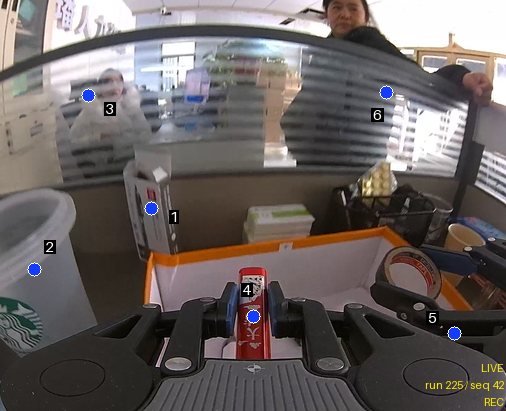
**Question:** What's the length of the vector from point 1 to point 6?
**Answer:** About 42.3 cm

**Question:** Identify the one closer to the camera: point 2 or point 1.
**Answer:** Point 2

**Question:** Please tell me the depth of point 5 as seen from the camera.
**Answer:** About 9.3 cm

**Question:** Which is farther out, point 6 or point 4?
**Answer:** Point 6

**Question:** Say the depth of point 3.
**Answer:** About 29.7 cm

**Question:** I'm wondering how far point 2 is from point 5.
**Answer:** About 27.4 cm

